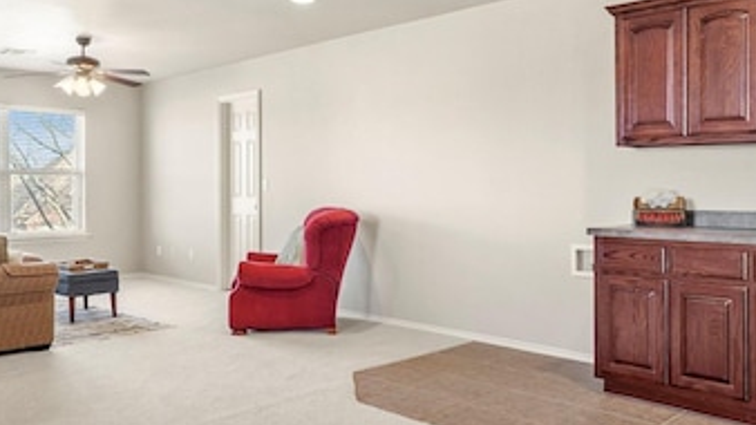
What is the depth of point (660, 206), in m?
4.133
